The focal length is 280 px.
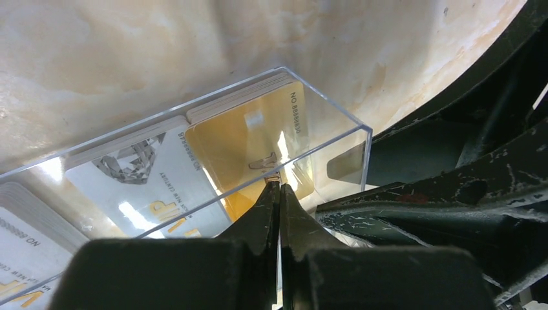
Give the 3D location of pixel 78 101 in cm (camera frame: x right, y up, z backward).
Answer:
(-7.9, 2.1, -11.0)

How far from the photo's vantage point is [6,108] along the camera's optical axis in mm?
101

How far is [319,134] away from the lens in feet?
0.585

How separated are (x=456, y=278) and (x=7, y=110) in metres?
0.141

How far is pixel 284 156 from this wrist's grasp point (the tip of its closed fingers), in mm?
19

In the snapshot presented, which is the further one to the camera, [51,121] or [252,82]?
[252,82]

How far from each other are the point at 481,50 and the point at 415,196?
184mm

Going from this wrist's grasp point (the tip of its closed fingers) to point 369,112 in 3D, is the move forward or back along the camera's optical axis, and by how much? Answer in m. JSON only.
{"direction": "forward", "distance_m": 0.049}

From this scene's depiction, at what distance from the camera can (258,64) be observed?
0.446 ft

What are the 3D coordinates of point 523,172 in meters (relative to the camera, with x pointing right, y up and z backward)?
(0.063, -0.005, -0.072)

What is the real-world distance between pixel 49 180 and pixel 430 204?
0.151 meters

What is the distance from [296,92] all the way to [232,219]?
85 mm

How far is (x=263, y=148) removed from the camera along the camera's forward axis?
142mm

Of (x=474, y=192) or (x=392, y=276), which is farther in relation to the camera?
(x=474, y=192)

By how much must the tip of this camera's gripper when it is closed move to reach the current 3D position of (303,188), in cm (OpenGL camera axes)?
(1.6, -0.2, -2.8)

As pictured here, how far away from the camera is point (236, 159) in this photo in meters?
0.139

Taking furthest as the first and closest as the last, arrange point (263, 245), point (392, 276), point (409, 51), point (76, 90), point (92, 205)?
point (409, 51) → point (92, 205) → point (76, 90) → point (263, 245) → point (392, 276)

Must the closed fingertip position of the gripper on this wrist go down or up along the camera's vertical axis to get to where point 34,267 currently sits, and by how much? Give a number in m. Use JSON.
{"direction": "down", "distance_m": 0.031}

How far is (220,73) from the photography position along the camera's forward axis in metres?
0.130

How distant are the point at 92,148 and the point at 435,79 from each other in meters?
0.226

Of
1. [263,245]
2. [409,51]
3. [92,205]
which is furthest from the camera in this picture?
[409,51]

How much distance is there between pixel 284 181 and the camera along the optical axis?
0.163 m

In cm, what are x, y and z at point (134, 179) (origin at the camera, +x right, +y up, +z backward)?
(-6.5, -1.1, -12.4)

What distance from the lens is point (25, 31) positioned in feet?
0.298

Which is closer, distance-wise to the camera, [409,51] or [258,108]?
[258,108]

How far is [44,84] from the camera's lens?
10.1cm

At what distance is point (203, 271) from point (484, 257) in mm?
116
